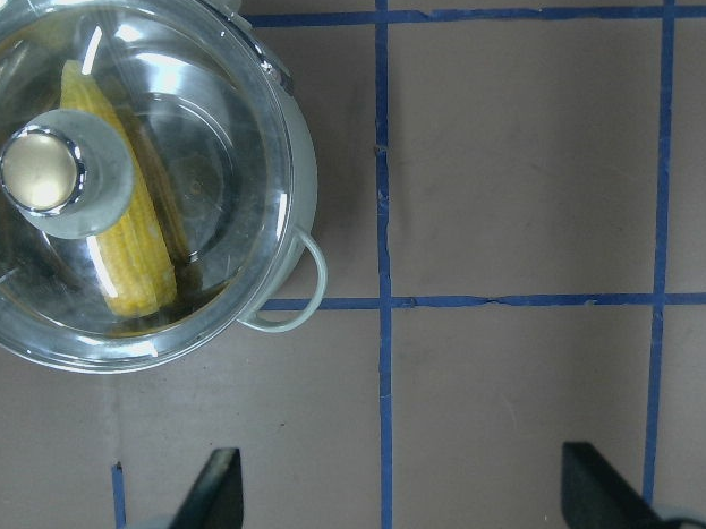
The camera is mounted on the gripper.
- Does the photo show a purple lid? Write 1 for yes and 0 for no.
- 0
